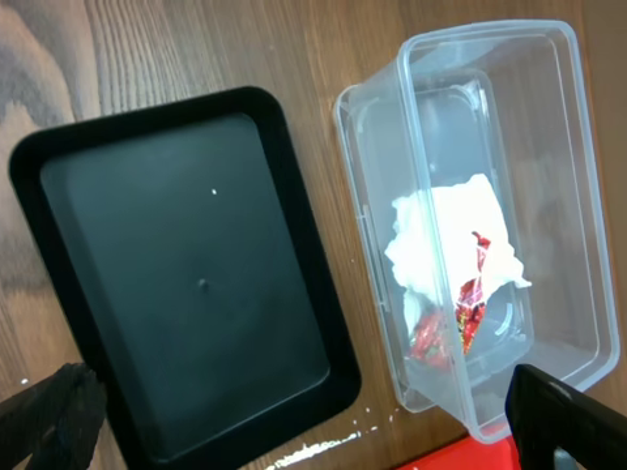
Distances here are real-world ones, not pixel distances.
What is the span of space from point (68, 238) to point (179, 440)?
0.178 metres

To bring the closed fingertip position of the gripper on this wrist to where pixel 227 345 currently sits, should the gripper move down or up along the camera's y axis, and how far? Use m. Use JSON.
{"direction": "down", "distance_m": 0.057}

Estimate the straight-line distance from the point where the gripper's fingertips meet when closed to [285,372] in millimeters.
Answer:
287

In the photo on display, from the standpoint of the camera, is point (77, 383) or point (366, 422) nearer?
point (77, 383)

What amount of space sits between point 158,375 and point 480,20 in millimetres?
468

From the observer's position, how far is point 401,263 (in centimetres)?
38.8

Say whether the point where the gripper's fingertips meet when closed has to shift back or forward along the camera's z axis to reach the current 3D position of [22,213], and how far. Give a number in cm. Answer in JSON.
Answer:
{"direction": "forward", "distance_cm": 16.7}

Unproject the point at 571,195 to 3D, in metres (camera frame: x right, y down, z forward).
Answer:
(0.239, -0.037, 0.396)

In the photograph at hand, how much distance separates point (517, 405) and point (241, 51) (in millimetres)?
332

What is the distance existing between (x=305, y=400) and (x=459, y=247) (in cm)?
19.9

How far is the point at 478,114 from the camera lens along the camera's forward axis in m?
0.445

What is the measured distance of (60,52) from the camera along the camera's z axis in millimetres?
293

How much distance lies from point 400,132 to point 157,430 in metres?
0.296

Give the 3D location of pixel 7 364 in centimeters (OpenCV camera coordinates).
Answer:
(-21.1, 9.0, 28.4)

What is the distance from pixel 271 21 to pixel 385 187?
173 mm

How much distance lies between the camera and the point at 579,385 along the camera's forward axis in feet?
1.234

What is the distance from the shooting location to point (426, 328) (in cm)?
40.4

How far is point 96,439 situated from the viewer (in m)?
0.092

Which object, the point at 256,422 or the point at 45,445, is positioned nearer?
the point at 45,445

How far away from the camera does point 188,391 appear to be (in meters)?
0.335

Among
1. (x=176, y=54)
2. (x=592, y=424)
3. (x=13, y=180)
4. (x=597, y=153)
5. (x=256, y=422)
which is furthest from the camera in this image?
(x=597, y=153)

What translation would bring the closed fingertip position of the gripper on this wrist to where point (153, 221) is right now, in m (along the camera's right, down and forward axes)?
(-0.119, -0.044, 0.226)

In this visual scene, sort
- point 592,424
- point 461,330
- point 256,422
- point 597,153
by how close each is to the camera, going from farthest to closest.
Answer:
point 597,153 > point 461,330 > point 256,422 > point 592,424

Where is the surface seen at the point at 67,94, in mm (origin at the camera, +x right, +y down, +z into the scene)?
(-175, -100, 295)

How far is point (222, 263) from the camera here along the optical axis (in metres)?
0.344

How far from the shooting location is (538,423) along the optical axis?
83mm
